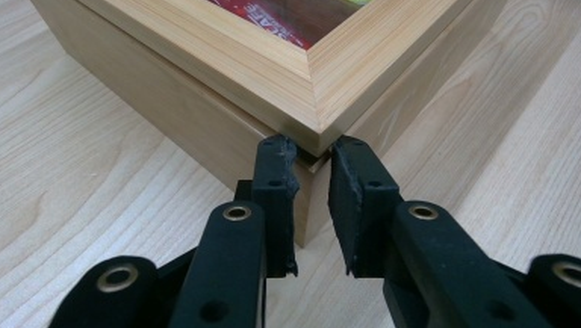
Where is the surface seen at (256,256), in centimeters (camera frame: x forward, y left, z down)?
(6.2, 0.6, 1.7)

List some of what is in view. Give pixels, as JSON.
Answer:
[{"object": "box wall", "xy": [186, 117]}]

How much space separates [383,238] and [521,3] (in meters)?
0.299

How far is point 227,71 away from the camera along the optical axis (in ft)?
0.324

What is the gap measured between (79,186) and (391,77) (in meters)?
0.172

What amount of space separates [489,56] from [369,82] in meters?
0.195

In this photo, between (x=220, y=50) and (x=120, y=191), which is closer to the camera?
(x=220, y=50)

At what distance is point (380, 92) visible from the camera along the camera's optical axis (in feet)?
0.361

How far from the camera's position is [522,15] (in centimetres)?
26.8

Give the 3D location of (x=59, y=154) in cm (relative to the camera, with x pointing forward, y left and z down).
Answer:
(19.2, 13.7, -0.5)

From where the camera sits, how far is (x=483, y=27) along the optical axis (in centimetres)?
22.4

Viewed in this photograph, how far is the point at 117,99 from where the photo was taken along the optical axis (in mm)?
216

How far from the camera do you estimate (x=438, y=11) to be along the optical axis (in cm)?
12.0

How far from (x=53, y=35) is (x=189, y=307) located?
0.288m

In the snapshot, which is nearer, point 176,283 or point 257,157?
point 176,283

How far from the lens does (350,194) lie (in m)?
0.084

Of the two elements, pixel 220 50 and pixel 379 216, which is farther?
pixel 220 50

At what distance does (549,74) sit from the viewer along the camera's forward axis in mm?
232
